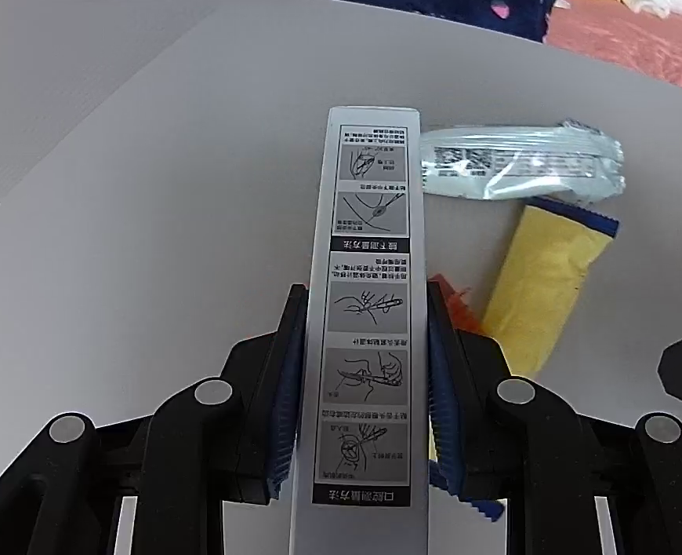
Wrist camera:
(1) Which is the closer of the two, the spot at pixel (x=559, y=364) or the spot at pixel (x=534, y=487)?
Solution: spot at pixel (x=534, y=487)
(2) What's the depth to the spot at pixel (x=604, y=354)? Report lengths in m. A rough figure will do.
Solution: 0.19
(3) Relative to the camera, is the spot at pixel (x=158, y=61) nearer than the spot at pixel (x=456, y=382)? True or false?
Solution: False.
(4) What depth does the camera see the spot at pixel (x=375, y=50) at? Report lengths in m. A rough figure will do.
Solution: 0.33
